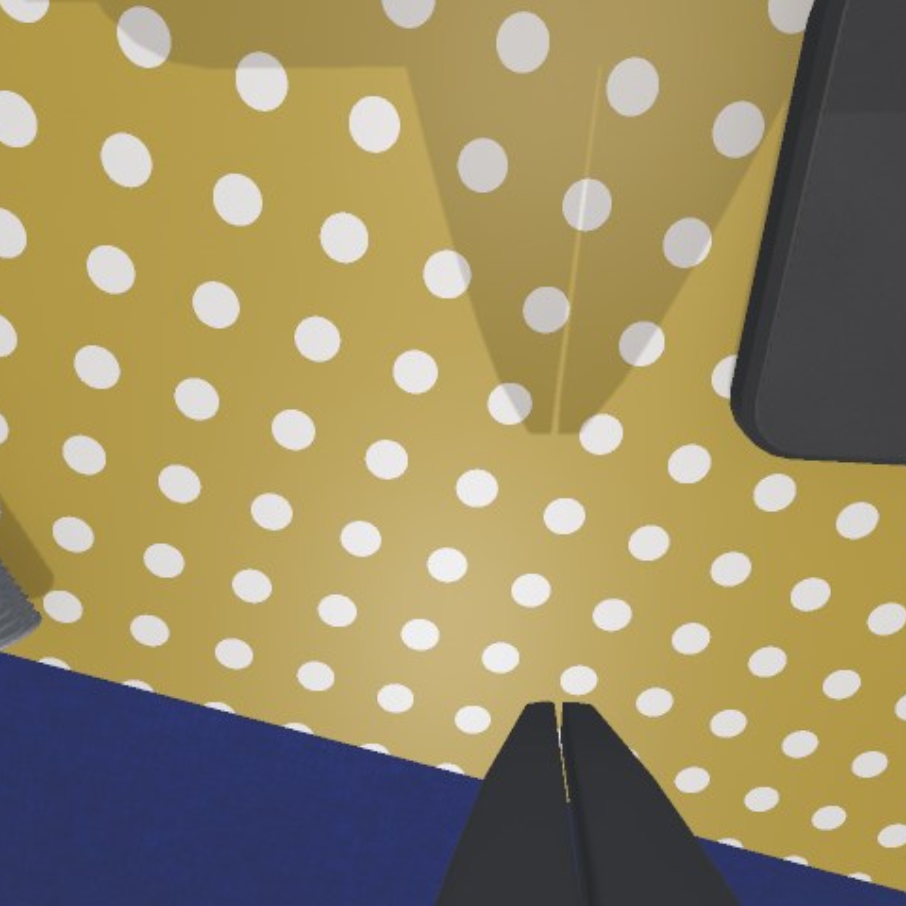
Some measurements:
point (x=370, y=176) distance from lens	9.9 centimeters.
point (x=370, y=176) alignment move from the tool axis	Left: 2.6 centimeters and up: 6.5 centimeters.
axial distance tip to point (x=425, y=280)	3.8 centimeters.
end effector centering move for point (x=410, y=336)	Left: 2.1 centimeters and up: 4.2 centimeters.
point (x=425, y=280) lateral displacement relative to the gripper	Left: 1.9 centimeters.
